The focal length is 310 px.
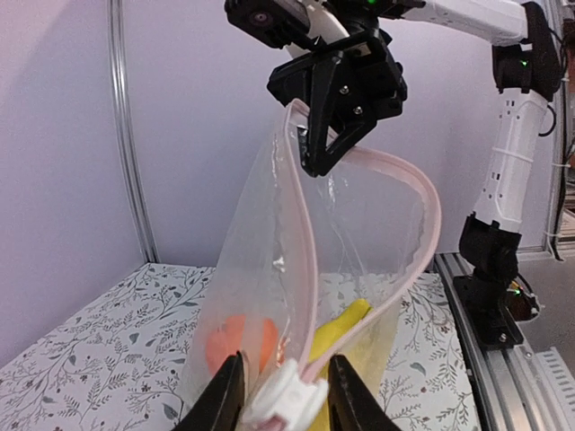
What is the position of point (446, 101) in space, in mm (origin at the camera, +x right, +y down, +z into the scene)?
(326, -221, 531)

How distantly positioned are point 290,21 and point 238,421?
0.682 ft

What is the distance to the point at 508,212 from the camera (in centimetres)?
33.0

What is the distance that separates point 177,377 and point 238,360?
351mm

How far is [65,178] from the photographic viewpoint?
541 mm

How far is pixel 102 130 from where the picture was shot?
0.65 m

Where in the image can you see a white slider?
[283,393]

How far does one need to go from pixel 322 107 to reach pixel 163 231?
2.272 ft

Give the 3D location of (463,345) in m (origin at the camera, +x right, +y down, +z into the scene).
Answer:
(0.256, 0.191, 0.361)

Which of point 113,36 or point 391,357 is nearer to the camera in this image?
point 391,357

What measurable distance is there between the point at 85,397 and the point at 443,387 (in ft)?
1.52

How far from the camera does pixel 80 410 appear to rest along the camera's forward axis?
28.2 centimetres

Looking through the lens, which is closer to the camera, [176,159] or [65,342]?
[65,342]

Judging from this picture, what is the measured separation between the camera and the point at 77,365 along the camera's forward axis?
36.8cm

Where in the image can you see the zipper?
(303,243)

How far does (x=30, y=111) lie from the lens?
441mm

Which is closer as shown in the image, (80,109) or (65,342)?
(65,342)

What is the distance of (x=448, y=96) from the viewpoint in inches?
20.74

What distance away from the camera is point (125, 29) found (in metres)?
0.64
